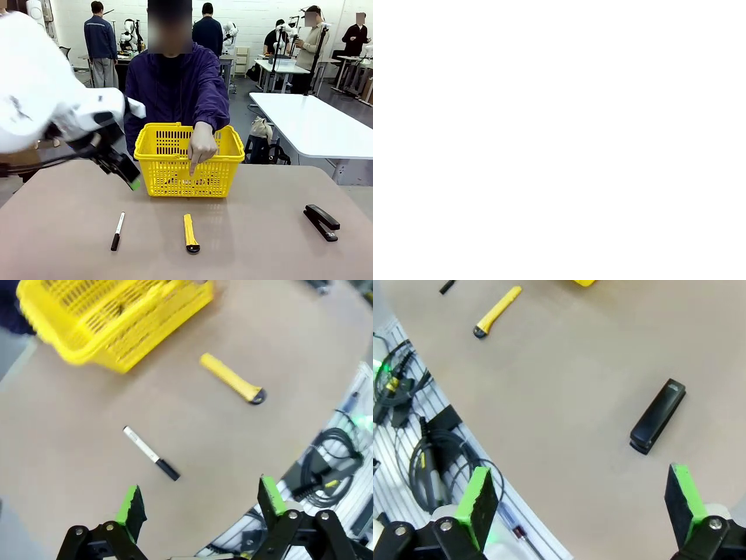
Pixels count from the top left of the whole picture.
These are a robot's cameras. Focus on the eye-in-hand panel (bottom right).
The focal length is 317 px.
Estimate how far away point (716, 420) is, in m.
0.445
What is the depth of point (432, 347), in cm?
78.4
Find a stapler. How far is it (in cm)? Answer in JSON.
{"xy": [656, 415], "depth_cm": 43.8}
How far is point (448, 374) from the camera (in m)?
0.722
